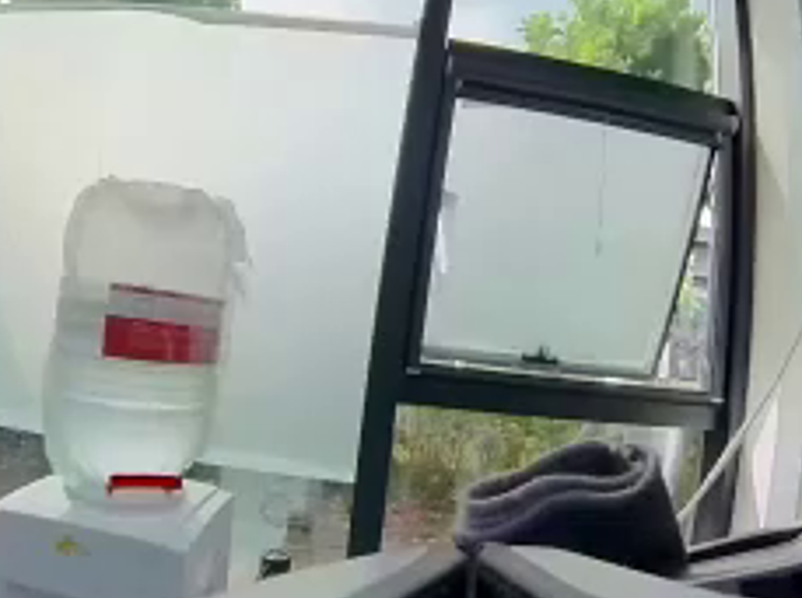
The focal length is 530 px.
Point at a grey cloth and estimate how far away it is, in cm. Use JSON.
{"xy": [590, 498], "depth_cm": 18.1}
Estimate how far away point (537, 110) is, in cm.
142.5
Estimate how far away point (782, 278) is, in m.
1.217
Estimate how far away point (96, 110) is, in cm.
129.8
